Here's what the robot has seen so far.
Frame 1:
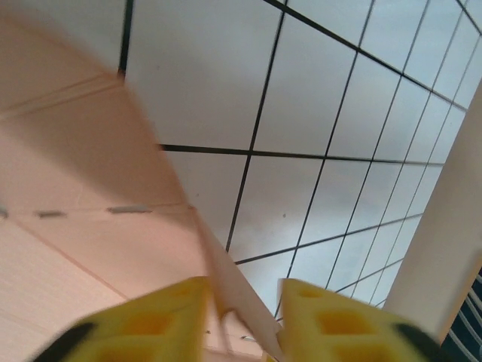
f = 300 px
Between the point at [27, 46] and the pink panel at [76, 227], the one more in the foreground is the point at [27, 46].
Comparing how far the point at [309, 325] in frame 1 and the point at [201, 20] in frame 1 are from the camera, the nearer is the point at [309, 325] in frame 1.
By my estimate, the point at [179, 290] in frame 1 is 8.1 centimetres from the camera.
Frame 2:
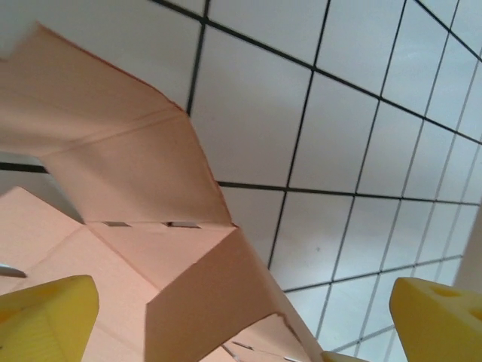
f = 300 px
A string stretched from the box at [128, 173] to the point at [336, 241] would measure 25.1 centimetres.
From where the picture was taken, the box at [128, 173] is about 12.0 centimetres away.
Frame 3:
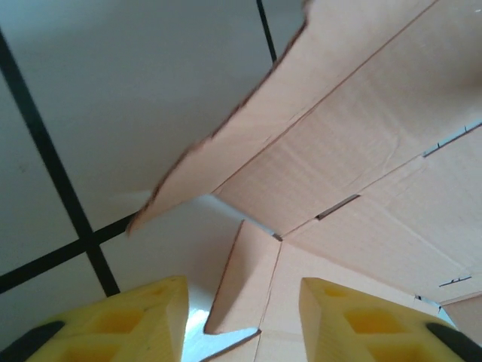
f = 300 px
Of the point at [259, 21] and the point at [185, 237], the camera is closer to the point at [185, 237].
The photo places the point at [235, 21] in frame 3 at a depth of 12.2 centimetres.
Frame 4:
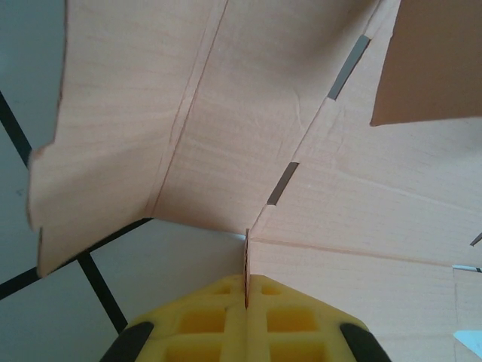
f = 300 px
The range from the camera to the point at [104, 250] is 10.0 centimetres.
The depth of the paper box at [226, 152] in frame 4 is 11.7 centimetres.
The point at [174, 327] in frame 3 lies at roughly 7.8 centimetres from the camera.
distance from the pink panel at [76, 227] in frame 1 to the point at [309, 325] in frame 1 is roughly 14.0 centimetres
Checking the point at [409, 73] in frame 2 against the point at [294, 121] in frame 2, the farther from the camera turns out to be the point at [409, 73] in frame 2.
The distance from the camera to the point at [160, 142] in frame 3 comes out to 10.0 centimetres.
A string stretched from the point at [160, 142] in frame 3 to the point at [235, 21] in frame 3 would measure 6.3 centimetres.
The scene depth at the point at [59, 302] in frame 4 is 9.1 centimetres.
